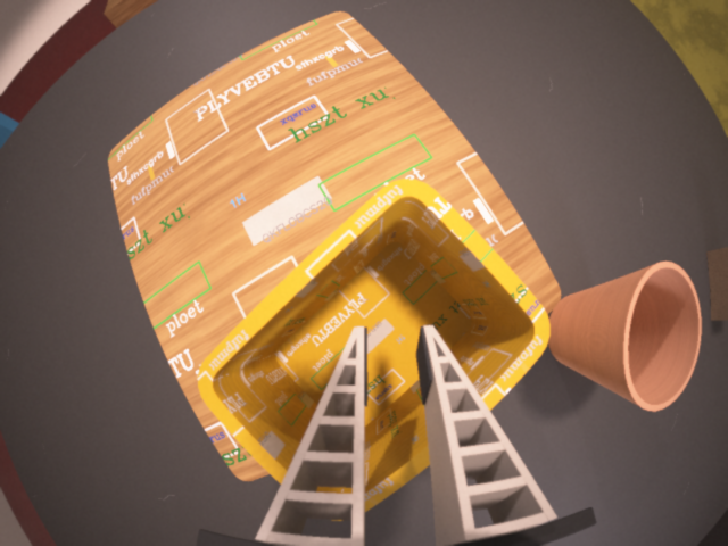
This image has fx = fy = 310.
depth at the bin at (393, 307) (mm) ... 184
straight-line distance the surface at (74, 263) to the bin at (393, 307) (mm) ... 291
depth of the cup at (653, 333) (mm) ... 127
